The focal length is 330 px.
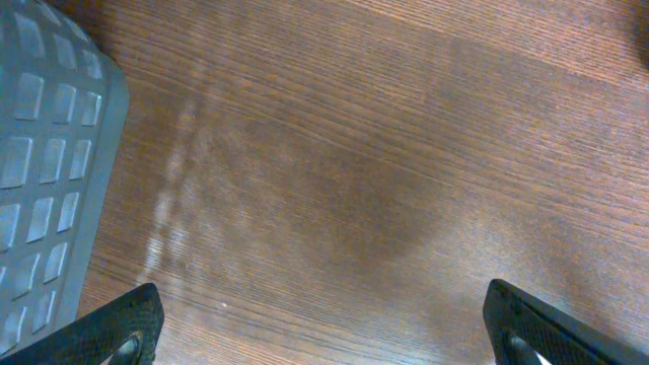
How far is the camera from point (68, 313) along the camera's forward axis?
0.264 m

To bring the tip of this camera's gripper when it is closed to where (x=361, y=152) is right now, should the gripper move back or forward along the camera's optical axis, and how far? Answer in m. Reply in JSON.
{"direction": "forward", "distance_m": 0.157}

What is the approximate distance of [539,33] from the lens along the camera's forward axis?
0.773ft

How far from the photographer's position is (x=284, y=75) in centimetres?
25.2

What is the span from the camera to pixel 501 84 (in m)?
0.240

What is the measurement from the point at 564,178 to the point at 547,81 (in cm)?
7.3

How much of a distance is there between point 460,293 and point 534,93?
15.9cm

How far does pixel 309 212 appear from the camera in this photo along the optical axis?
0.258 m

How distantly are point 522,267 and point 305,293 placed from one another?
0.168 m

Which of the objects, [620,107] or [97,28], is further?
[97,28]

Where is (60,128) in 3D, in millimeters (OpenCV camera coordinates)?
(-154, -32, 189)

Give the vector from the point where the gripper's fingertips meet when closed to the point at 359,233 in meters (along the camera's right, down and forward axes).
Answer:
(0.028, 0.006, 0.161)

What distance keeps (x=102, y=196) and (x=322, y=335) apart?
0.210 meters

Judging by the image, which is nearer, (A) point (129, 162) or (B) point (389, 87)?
(B) point (389, 87)

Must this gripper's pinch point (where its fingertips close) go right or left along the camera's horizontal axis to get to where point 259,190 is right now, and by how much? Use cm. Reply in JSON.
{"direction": "left", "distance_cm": 5.1}

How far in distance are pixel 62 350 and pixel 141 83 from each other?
24.9 centimetres

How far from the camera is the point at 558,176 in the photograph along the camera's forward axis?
0.793 ft

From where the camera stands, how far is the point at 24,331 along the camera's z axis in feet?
0.684

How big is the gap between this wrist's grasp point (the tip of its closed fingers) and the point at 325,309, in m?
0.181

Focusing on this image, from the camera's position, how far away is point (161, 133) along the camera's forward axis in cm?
26.3

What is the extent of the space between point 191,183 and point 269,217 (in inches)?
2.72

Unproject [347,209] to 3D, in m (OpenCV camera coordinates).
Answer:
(0.017, 0.020, 0.256)

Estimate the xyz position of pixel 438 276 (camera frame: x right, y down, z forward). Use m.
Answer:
(0.088, 0.072, 0.254)

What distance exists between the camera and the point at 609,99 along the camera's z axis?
0.235m
